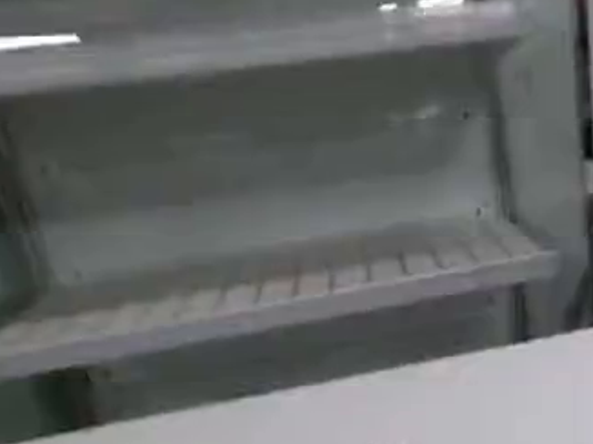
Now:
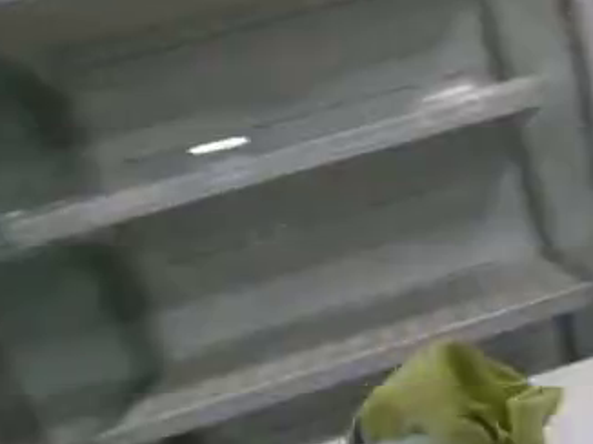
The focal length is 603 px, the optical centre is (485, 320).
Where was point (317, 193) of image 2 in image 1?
[252, 108]
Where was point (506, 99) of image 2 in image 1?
[486, 21]
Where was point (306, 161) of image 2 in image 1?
[235, 56]
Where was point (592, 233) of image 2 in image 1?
[566, 196]
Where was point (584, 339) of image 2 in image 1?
[538, 315]
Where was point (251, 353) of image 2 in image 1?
[152, 285]
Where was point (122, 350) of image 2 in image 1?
out of view
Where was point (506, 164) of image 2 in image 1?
[476, 104]
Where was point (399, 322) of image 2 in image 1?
[331, 270]
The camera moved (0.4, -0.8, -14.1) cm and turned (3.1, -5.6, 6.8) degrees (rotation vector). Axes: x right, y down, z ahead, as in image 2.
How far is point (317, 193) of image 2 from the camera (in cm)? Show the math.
In image 1: (252, 108)
Lens distortion: small
Corrected for the turn = (252, 108) rotated by (-3.1, 5.6, -6.8) degrees = (300, 174)
Parallax in y = 174 − 193 = -19 px
Pixels from centre = 174 − 320 = -146 px
Depth = (focal length × move down − pixels from centre × move ahead) / parallax = (603 × (-0.8) − (-146) × (-14.1)) / (-19) = (-482.4 − 2058.6) / (-19) = -2541 / (-19) = 133.7 cm
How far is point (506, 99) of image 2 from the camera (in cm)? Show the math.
In image 1: (486, 21)
Lens distortion: small
Corrected for the turn = (486, 21) rotated by (-3.1, 5.6, -6.8) degrees = (511, 58)
Parallax in y = 58 − 99 = -41 px
Pixels from centre = 58 − 320 = -262 px
Depth = (focal length × move down − pixels from centre × move ahead) / parallax = (603 × (-0.8) − (-262) × (-14.1)) / (-41) = (-482.4 − 3694.2) / (-41) = -4176.6 / (-41) = 101.9 cm
